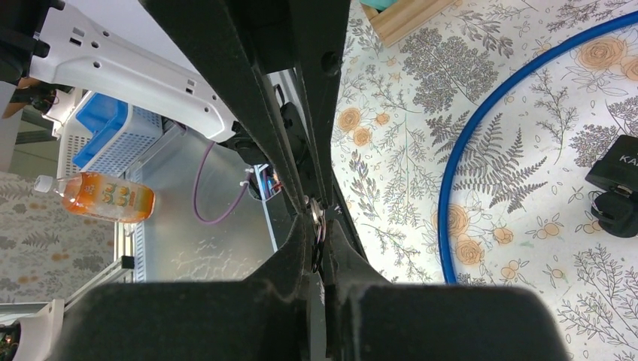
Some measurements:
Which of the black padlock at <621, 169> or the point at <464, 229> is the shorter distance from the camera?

The black padlock at <621, 169> is in front.

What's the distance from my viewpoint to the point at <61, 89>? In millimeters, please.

Estimated at 1121 millimeters.

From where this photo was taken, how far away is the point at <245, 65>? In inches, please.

It's 4.4 inches away.

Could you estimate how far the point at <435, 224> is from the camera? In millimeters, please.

Estimated at 388 millimeters.

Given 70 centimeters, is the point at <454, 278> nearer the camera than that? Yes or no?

Yes.

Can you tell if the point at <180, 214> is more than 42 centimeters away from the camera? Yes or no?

Yes.

